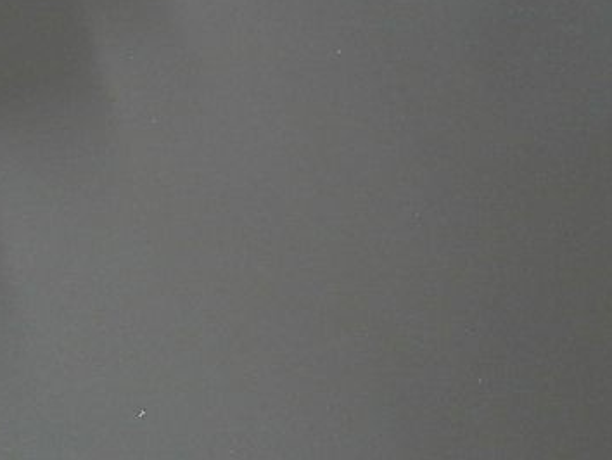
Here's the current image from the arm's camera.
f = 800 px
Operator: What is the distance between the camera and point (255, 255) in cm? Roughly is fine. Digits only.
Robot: 39
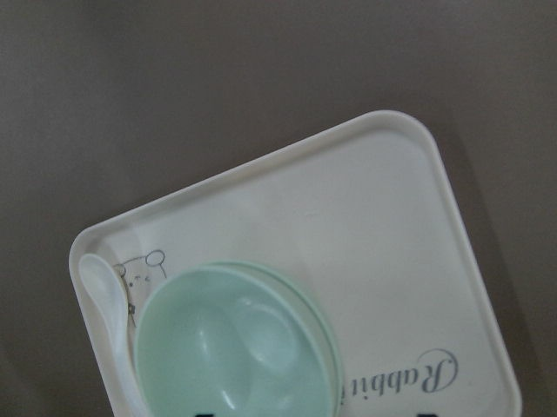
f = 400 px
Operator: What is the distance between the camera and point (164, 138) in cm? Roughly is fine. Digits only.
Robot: 32
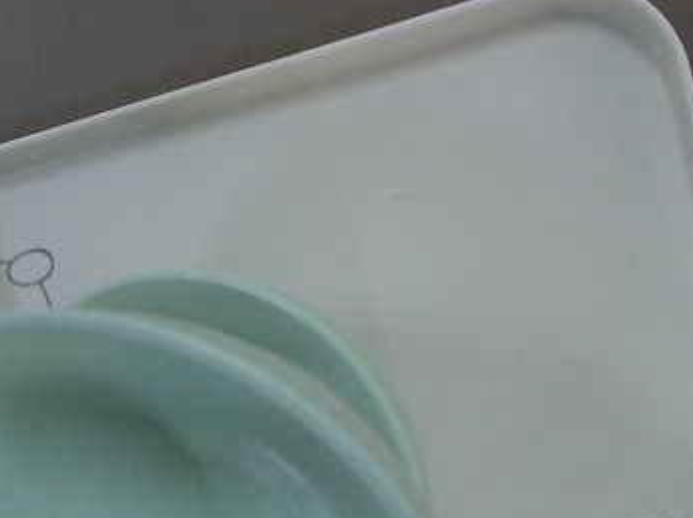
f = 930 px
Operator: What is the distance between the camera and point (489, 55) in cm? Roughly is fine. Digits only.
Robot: 27
